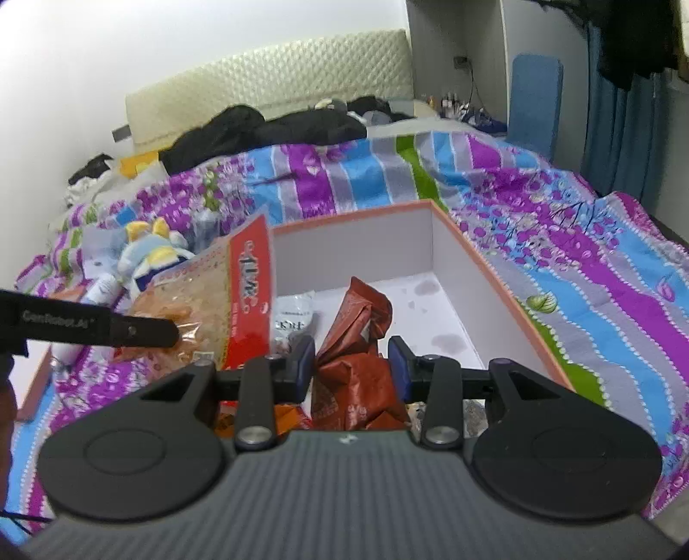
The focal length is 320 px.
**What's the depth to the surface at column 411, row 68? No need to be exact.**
Around 1.7 meters.

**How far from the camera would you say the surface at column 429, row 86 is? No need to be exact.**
Around 1.8 meters.

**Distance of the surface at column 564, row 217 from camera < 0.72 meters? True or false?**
True.

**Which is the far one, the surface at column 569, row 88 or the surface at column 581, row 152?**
The surface at column 581, row 152.

